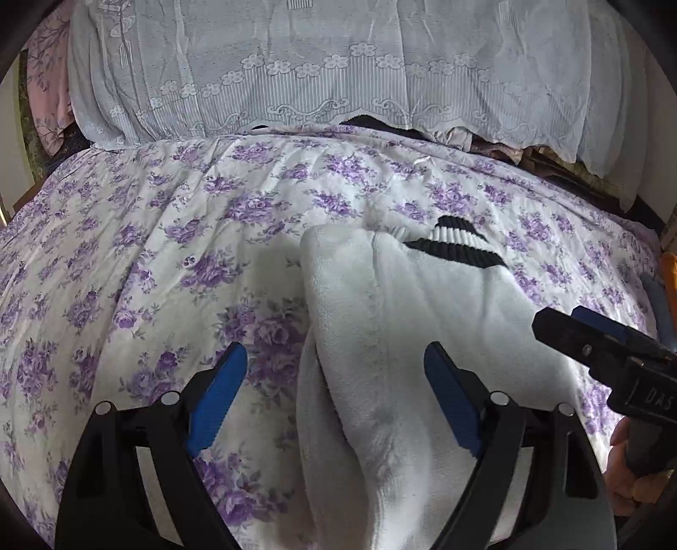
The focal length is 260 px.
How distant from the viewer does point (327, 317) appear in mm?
131

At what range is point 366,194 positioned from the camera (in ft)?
1.051

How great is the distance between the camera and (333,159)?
351 mm

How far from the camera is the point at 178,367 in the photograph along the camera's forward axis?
137 millimetres

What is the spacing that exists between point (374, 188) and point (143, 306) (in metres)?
0.303

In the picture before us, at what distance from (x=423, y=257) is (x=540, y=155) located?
59.5 cm

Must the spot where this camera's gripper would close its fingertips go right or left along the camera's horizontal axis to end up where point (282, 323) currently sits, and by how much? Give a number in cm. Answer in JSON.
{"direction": "left", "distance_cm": 3.5}

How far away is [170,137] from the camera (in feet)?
1.621

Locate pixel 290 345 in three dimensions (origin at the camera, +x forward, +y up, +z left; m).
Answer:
(0.157, -0.042, 0.028)

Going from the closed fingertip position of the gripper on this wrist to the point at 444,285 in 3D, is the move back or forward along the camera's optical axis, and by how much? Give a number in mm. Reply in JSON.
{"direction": "forward", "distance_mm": 33}

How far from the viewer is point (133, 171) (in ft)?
1.212

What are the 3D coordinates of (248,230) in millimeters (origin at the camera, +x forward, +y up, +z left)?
(234, 45, 82)

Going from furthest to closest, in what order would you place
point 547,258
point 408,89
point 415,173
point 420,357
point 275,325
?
point 408,89 > point 415,173 > point 547,258 > point 275,325 > point 420,357

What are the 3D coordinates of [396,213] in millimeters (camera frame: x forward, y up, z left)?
(299, 78, -73)

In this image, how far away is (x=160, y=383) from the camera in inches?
4.94

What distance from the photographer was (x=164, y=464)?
1.64 inches

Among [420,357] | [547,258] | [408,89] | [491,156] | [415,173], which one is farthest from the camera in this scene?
[491,156]

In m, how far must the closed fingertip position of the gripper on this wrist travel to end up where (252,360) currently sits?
0.054

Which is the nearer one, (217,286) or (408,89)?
(217,286)

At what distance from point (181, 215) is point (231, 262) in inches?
4.67

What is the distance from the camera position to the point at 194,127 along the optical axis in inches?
19.13

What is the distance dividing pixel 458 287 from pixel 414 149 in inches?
13.51

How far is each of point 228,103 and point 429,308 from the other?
589 millimetres

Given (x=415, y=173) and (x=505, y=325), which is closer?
(x=505, y=325)

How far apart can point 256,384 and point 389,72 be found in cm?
57.6

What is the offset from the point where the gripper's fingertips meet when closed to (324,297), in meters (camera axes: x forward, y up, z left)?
(0.007, 0.025, 0.005)

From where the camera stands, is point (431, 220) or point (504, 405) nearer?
point (504, 405)
